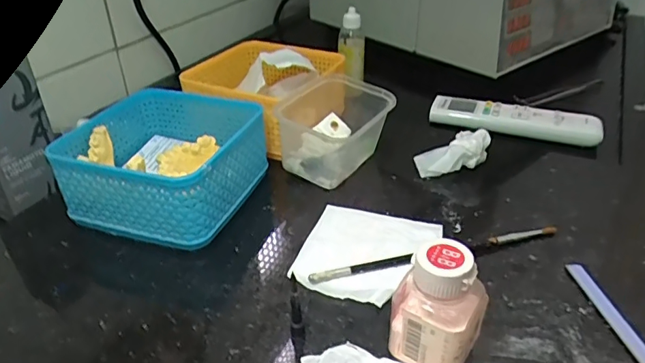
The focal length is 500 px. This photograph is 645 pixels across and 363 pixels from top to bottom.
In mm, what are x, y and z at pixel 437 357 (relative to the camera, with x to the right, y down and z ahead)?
(60, 91, 260)

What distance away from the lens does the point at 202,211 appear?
35.4cm

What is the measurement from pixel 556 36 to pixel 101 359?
609 millimetres

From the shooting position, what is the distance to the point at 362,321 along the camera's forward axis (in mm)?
308

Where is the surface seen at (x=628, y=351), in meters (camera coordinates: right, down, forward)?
(0.176, 0.098, 0.288)

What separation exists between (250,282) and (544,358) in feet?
0.611

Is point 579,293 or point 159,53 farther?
point 159,53

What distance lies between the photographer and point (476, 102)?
22.20 inches

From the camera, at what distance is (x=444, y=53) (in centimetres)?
61.2

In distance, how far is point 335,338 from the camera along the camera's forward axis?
0.298 m

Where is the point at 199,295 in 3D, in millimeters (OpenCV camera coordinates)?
(-81, 75, 331)

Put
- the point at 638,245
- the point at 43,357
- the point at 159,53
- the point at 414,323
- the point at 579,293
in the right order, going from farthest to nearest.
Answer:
1. the point at 159,53
2. the point at 638,245
3. the point at 579,293
4. the point at 43,357
5. the point at 414,323

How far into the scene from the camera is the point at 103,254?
367 mm

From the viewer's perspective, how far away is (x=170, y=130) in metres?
0.470

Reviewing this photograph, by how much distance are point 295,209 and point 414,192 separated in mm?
102

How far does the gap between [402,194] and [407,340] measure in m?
0.173

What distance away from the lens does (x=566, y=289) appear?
12.95 inches

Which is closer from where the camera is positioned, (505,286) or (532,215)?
(505,286)

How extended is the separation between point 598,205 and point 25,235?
1.489 ft

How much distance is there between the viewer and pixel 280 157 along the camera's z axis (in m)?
0.453

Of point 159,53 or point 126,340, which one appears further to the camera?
point 159,53

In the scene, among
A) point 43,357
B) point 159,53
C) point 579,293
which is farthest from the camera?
point 159,53

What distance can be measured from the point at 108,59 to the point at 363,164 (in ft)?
1.189
